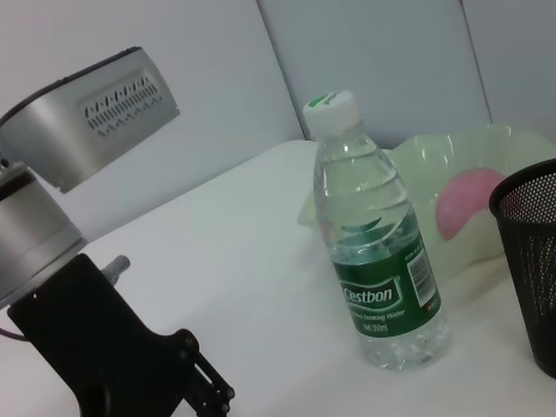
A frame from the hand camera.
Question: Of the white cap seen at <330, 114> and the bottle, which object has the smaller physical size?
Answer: white cap

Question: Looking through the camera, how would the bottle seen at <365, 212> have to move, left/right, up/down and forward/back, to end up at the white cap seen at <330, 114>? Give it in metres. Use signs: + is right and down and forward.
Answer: (-0.021, -0.057, -0.017)

